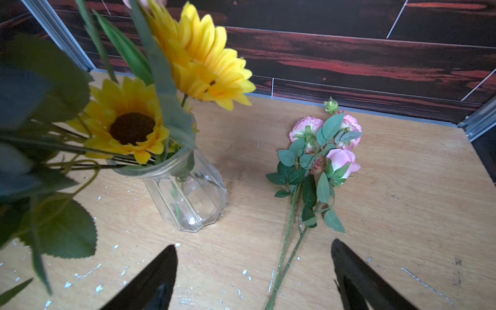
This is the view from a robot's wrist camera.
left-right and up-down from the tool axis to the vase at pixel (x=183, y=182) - 9 centimeters left and 4 centimeters down.
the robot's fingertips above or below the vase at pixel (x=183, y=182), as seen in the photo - Below.
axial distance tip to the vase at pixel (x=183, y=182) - 12 centimeters.
